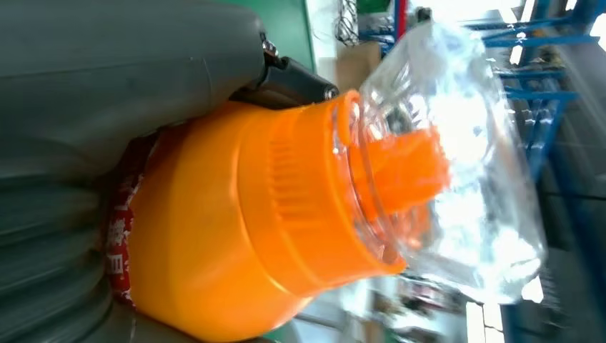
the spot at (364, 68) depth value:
100.3 centimeters
